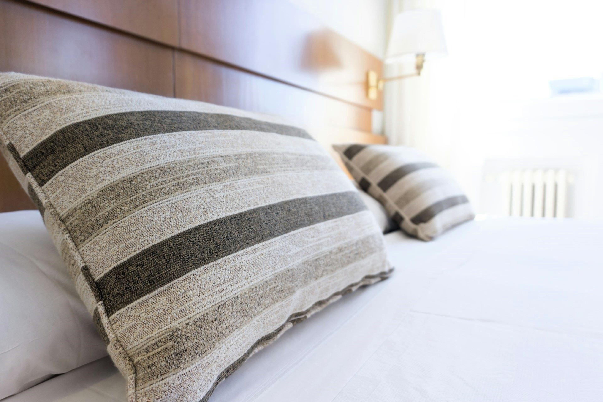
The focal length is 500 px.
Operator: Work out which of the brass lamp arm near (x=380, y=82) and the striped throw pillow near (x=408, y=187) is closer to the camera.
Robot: It's the striped throw pillow.
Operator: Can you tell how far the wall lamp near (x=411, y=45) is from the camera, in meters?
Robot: Looks like 1.663 meters.
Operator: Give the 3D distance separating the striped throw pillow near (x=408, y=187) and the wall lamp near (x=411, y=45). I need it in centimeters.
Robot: 67.6 centimeters
